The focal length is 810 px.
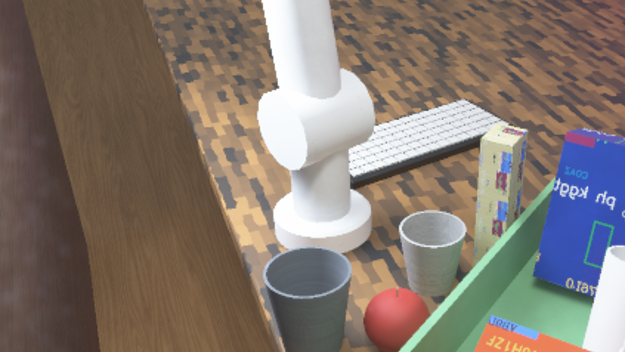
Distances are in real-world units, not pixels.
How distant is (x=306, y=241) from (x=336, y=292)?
0.204 metres

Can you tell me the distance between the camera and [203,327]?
182.7cm

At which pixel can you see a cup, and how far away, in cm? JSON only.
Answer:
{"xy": [432, 261], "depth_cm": 85.9}

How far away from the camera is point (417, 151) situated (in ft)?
3.822

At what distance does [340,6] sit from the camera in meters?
1.790

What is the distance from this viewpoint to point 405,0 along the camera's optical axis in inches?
71.44

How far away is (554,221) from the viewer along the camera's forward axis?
85.1 cm

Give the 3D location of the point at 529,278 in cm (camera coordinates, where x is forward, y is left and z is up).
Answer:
(90.3, -25.0, -11.8)

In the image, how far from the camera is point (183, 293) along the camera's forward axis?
194.2 centimetres

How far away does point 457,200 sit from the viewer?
1.070 m

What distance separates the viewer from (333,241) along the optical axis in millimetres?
960

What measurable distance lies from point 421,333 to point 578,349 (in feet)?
0.477

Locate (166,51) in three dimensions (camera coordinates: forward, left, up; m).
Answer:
(1.589, 0.267, 0.230)
